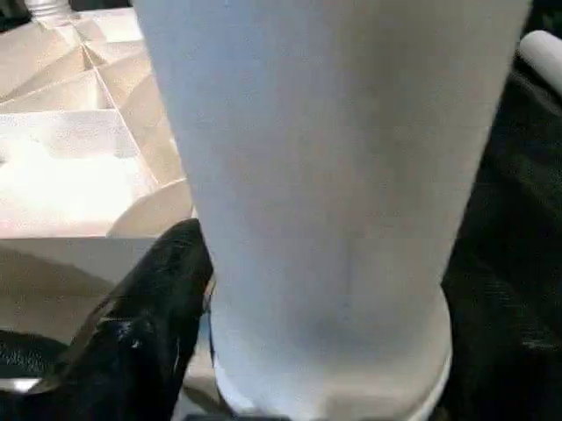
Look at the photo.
Work out how far the leg at (334, 175) is from the camera's viewpoint. I need it in cm.

4.4 centimetres

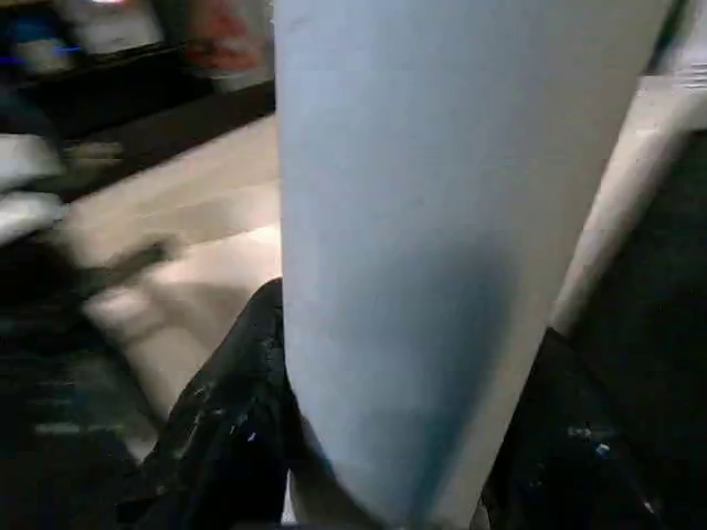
Work out how far the tube at (443, 221) is from the camera's viewpoint. I need it in cm.

4.6 centimetres

